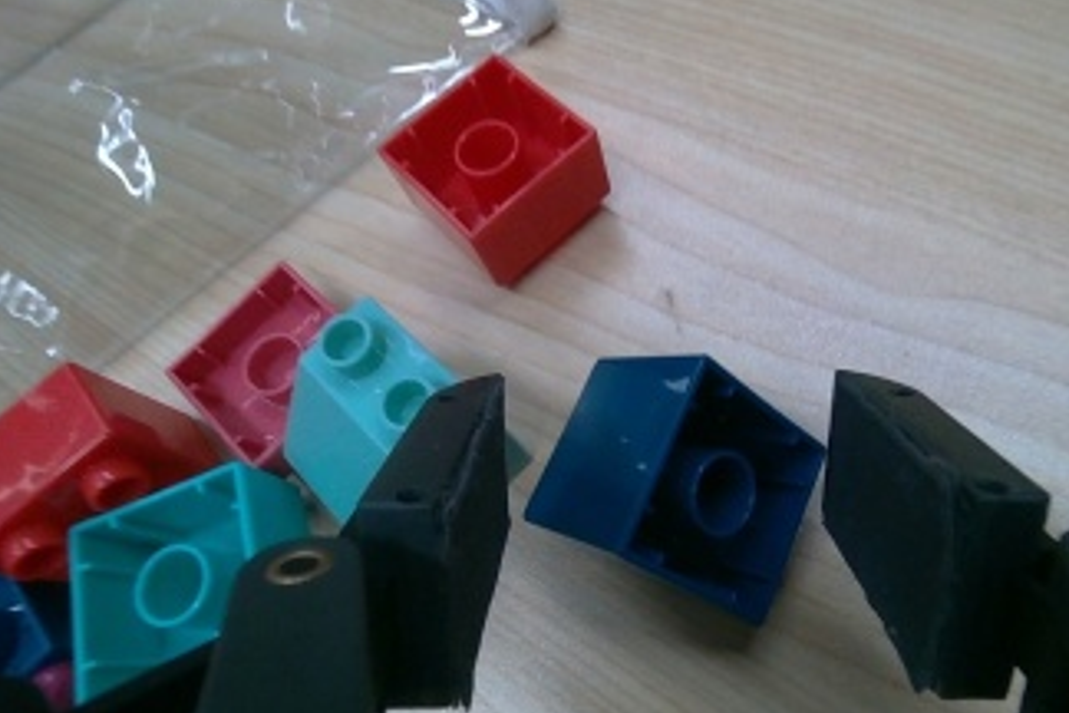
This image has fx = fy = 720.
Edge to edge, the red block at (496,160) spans 3.6 cm.
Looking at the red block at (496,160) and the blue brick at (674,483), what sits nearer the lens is the blue brick.
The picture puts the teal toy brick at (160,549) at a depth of 12.6 cm.
